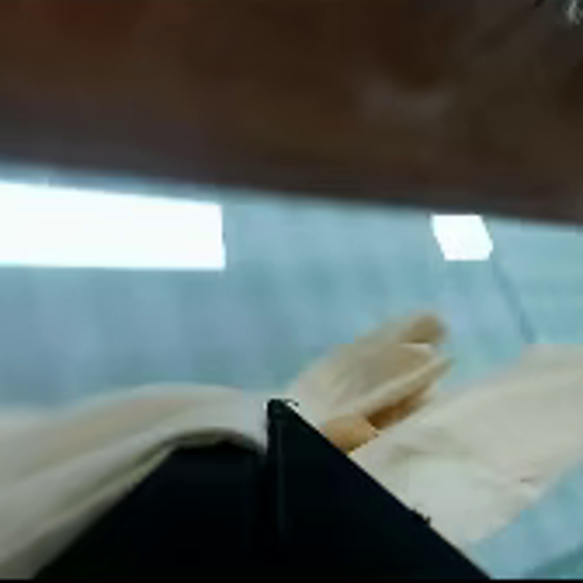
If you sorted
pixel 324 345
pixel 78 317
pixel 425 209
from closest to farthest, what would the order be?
pixel 78 317 → pixel 324 345 → pixel 425 209

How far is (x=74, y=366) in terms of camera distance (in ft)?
1.83

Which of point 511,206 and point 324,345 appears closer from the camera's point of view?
point 324,345

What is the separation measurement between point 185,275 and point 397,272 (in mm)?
266

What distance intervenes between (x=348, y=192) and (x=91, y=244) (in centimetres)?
35.8

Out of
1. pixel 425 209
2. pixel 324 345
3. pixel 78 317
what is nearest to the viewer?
pixel 78 317

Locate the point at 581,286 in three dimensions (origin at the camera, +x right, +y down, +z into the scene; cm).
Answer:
(37.6, -0.7, 109.1)

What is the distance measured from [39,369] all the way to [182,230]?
0.586 ft

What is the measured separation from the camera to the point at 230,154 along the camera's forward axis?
80.2cm

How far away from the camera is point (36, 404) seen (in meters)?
0.53

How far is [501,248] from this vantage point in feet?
3.27

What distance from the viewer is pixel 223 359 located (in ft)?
2.12

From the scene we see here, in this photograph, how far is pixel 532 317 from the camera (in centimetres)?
97.4

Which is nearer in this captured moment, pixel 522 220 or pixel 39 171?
pixel 39 171

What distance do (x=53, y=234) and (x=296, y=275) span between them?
0.23 meters

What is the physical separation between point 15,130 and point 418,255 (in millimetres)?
431

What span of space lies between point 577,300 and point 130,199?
65.0cm

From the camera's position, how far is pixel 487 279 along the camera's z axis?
946mm

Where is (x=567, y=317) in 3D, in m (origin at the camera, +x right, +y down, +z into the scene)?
(0.338, 0.032, 1.029)

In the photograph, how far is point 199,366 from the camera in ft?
2.06

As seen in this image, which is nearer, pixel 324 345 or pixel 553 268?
pixel 324 345

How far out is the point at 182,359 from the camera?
2.032 feet

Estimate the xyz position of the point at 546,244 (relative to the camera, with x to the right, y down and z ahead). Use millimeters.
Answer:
(327, -60, 1079)
